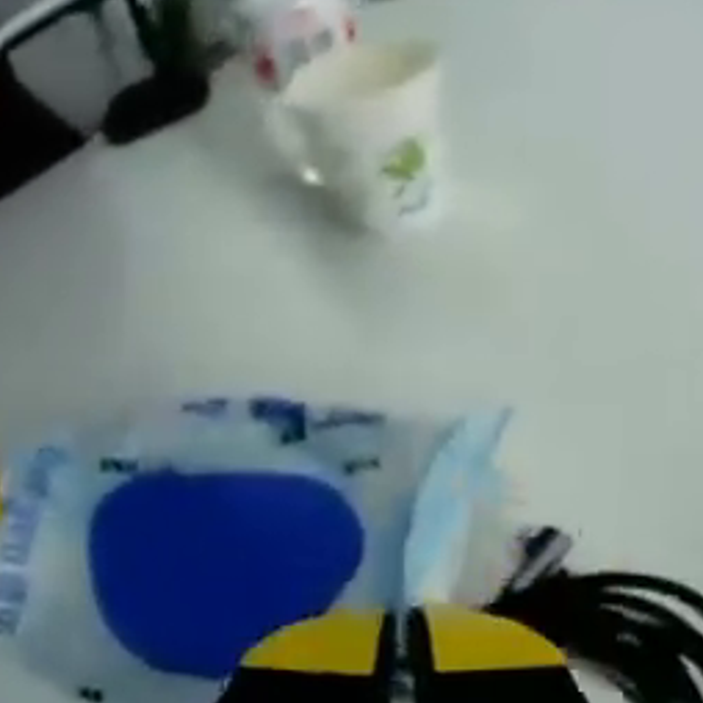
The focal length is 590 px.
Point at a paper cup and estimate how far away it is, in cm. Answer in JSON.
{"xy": [361, 103], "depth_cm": 21.9}
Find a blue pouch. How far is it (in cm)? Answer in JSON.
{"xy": [164, 538], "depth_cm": 19.0}
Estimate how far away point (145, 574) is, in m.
0.182
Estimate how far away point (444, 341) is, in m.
0.234
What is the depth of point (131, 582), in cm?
18.1
